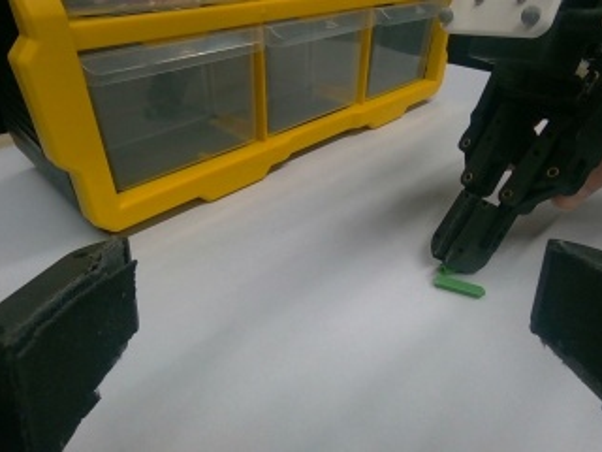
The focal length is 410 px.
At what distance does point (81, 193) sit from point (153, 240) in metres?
0.050

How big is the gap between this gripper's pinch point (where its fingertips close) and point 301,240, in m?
0.143

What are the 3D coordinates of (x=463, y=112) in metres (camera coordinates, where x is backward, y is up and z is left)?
(-0.433, 0.121, -0.172)

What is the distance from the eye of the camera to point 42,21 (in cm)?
17.3

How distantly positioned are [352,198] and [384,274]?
0.261ft

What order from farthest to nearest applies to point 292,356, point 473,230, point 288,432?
point 473,230 > point 292,356 > point 288,432

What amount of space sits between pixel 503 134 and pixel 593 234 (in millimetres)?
106

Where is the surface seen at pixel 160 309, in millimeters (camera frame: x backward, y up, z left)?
(-208, -43, 72)

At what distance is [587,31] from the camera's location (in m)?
0.177

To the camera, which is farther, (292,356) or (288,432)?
(292,356)

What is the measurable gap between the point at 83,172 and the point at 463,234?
206 mm

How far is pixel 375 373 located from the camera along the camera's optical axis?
0.181 m

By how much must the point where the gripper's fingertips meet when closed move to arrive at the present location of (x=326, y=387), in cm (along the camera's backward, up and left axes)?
(-6.1, -6.2, -0.2)

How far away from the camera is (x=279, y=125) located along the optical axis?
319 millimetres

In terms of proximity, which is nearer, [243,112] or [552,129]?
[552,129]

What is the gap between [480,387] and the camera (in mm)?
176

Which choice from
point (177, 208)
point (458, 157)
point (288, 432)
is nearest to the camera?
point (288, 432)

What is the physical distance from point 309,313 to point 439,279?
75 millimetres

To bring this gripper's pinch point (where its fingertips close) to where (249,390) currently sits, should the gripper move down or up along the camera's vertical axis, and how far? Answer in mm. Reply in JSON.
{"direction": "down", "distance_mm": 62}

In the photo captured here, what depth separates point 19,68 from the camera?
17.9 cm

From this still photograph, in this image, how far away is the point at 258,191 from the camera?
0.989 feet

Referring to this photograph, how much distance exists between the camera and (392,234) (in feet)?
0.863

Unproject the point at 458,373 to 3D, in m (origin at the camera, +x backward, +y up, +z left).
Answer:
(-0.182, -0.066, -0.070)

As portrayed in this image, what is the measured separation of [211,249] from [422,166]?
7.42 inches

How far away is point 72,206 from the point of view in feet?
0.914

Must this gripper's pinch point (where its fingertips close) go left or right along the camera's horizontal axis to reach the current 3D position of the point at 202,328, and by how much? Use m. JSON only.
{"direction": "left", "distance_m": 0.057}

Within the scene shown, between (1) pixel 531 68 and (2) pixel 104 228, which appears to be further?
(2) pixel 104 228
